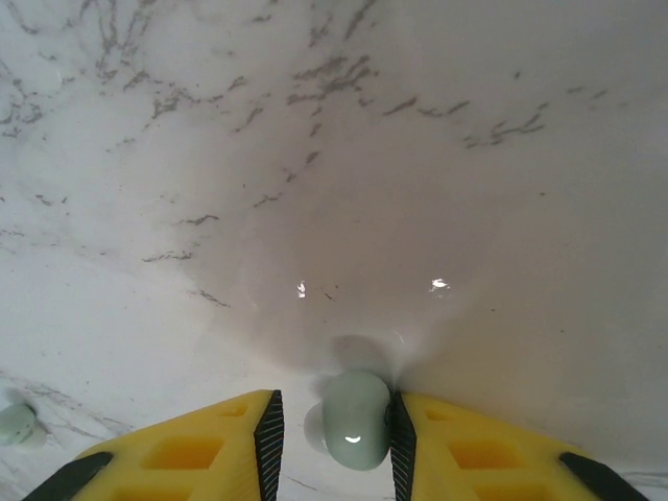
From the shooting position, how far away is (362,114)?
0.062m

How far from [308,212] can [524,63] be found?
4.1 cm

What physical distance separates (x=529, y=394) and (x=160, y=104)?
0.087 m

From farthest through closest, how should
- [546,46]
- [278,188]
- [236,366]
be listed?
[236,366]
[278,188]
[546,46]

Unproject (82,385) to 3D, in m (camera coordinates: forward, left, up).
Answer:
(0.149, 0.094, -0.050)

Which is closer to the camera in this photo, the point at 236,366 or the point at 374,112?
the point at 374,112

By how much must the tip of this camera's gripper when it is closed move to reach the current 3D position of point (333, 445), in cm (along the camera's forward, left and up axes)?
(-0.6, 0.1, -0.7)

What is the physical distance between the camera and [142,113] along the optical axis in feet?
0.252

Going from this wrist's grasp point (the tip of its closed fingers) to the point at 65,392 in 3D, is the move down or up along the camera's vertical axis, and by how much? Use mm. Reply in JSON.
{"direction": "down", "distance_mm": 21}

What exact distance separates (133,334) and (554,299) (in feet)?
0.359

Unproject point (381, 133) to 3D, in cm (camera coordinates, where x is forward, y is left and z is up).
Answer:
(6.2, -0.7, 1.8)

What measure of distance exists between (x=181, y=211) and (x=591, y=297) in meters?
0.077

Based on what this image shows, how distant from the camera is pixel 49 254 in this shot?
0.372ft

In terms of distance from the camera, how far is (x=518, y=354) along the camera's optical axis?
73 millimetres

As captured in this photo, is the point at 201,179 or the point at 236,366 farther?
the point at 236,366

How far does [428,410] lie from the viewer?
0.080m

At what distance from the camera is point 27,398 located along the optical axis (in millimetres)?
179

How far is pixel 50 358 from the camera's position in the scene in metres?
0.148

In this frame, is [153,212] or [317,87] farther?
[153,212]

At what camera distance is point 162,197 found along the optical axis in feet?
0.282

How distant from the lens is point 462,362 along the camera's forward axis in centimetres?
7.8

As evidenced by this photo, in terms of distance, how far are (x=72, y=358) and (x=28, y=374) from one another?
0.041 metres

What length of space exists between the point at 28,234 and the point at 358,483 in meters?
0.115

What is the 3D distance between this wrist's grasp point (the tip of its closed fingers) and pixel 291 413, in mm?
21

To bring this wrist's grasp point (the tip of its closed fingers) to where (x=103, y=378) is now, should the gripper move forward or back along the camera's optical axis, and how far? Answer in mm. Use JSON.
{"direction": "forward", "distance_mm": 46}

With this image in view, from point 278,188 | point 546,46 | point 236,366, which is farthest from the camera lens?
point 236,366

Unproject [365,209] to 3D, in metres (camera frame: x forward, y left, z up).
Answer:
(0.070, -0.005, 0.007)
